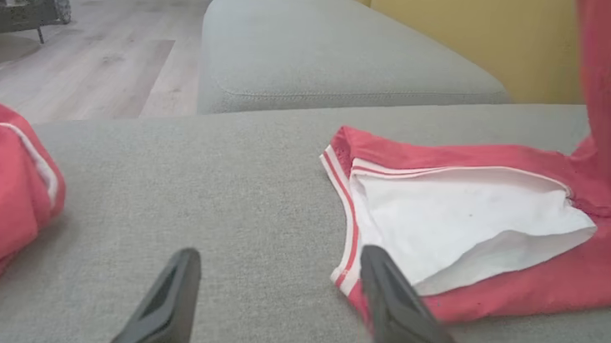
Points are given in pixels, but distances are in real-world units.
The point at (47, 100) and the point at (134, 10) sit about 2.0 m from each other.
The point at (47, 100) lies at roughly 1.5 m from the camera.
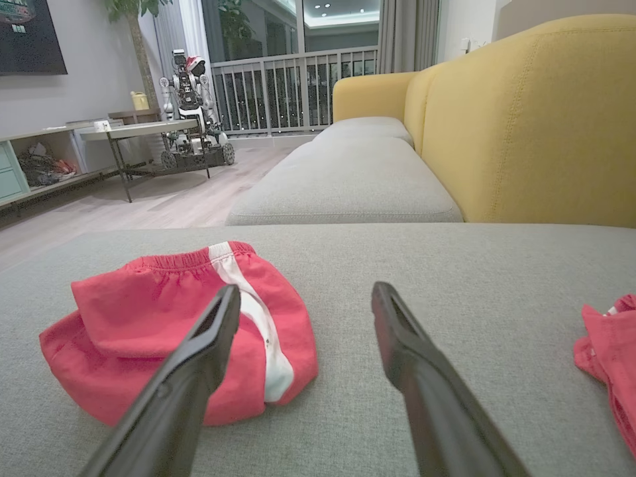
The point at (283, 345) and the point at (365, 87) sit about 3.0 m from each other.
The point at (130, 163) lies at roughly 3.2 m from the camera.
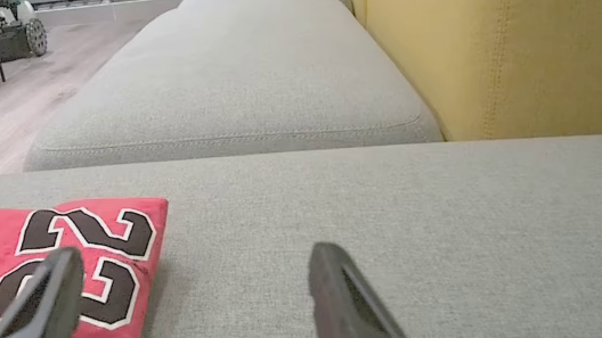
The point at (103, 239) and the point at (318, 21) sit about 1.0 m from each other.
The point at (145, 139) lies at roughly 0.7 m from the camera.
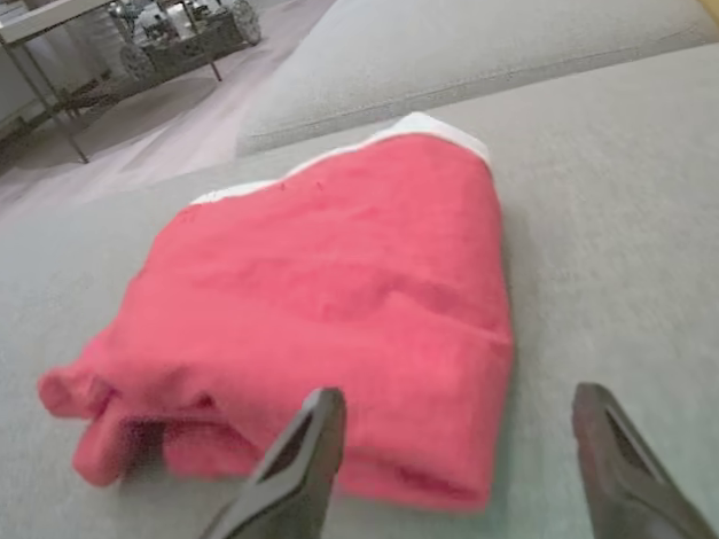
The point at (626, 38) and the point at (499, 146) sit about 0.3 m from each other.
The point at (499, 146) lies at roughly 0.3 m from the camera.
